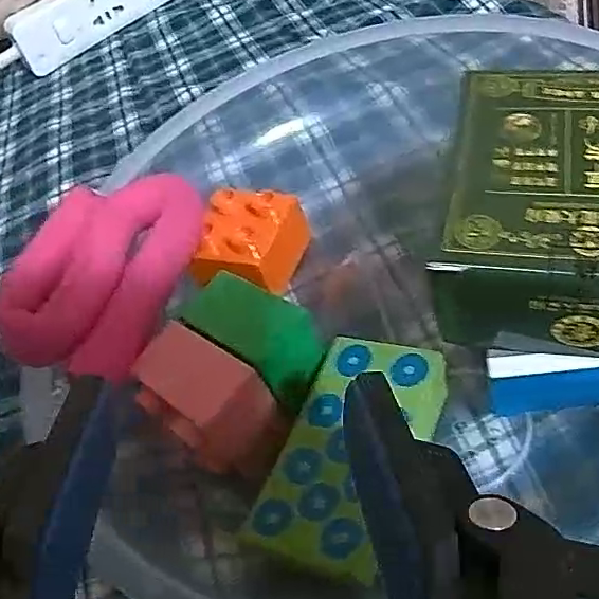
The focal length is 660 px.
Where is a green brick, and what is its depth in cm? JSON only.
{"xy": [264, 329], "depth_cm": 16.3}
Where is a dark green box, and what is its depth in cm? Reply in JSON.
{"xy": [592, 207], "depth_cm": 11.8}
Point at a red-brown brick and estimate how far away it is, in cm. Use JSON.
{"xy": [211, 398], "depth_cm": 15.3}
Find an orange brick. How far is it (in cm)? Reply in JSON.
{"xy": [250, 236], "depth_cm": 20.7}
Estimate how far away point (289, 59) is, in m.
0.258
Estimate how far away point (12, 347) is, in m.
0.171
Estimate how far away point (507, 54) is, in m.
0.234
